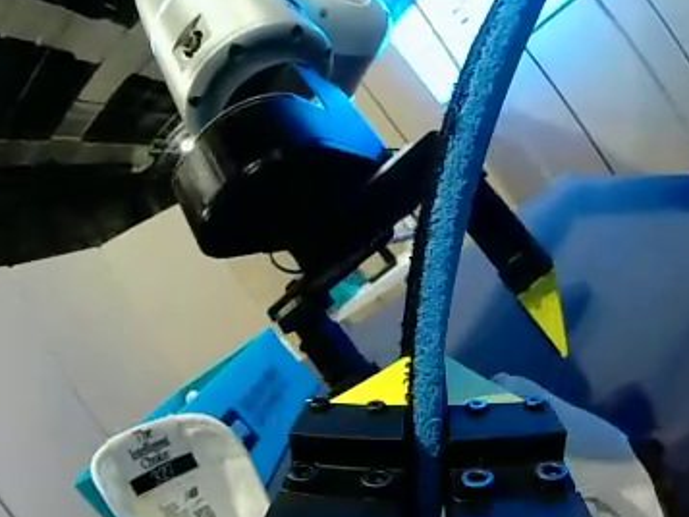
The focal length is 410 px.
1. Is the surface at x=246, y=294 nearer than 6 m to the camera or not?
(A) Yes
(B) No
A
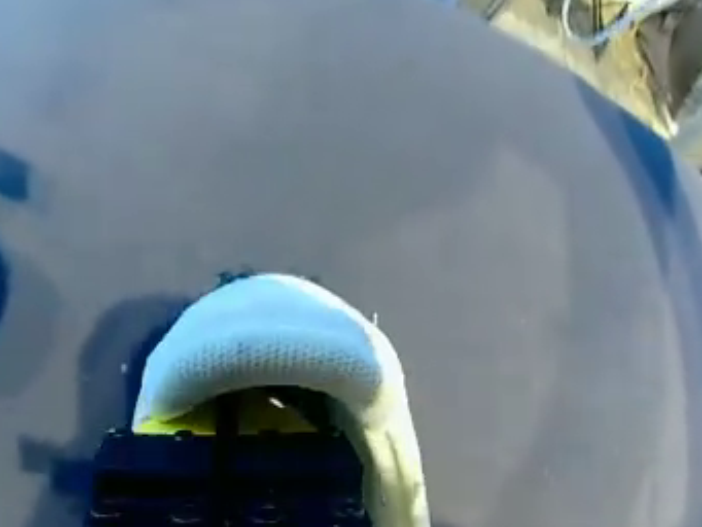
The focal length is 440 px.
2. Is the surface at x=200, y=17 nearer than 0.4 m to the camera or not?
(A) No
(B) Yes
B
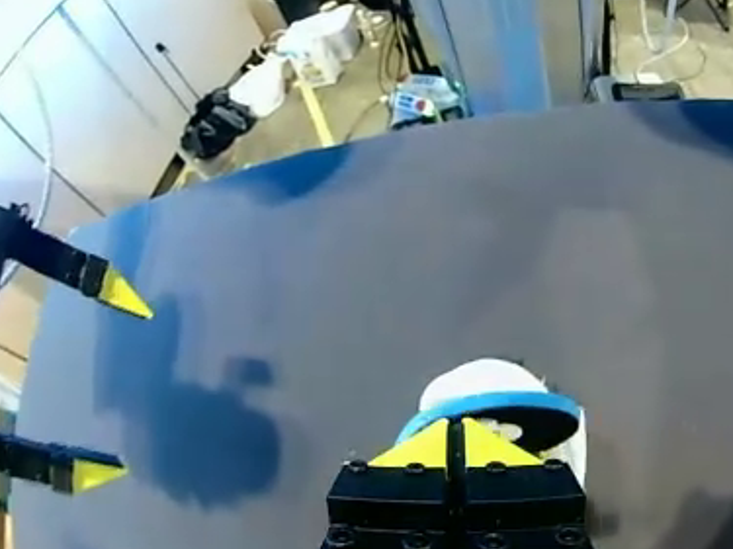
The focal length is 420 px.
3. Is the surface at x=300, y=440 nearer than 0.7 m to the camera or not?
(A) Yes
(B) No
A
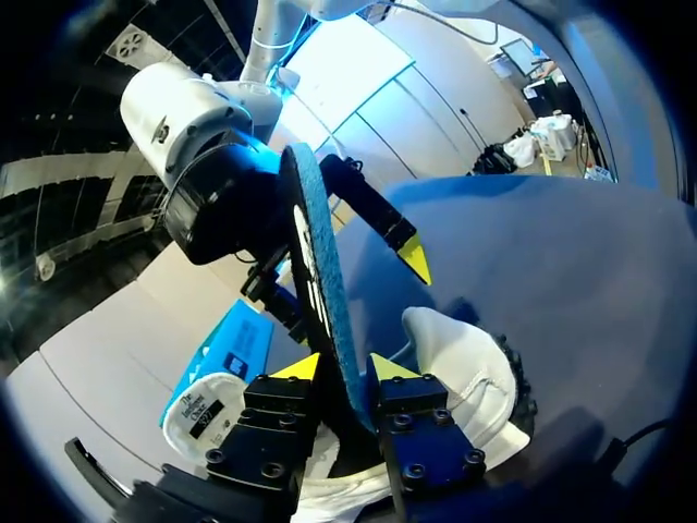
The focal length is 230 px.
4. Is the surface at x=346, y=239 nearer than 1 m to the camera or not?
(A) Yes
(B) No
A
